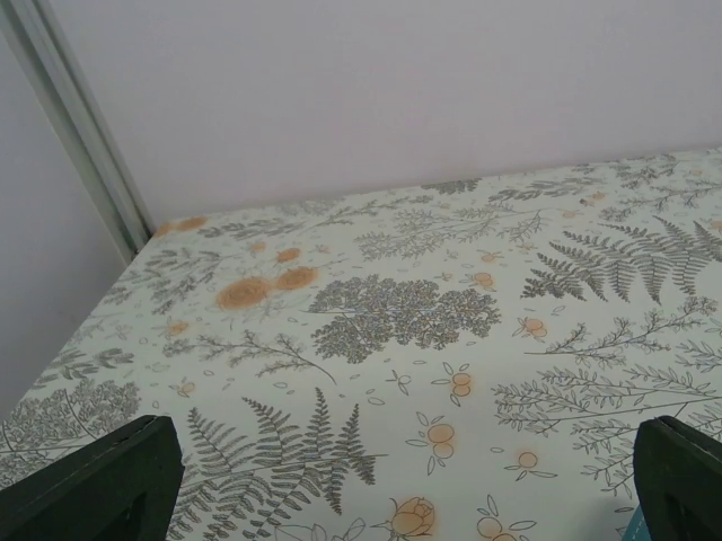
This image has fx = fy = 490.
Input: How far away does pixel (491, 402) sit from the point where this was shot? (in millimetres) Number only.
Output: 247
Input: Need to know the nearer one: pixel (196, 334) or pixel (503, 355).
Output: pixel (503, 355)
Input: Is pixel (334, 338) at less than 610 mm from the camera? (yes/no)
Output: yes
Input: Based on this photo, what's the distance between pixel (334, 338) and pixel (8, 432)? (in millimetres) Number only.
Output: 194
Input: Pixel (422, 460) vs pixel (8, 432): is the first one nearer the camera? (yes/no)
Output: yes
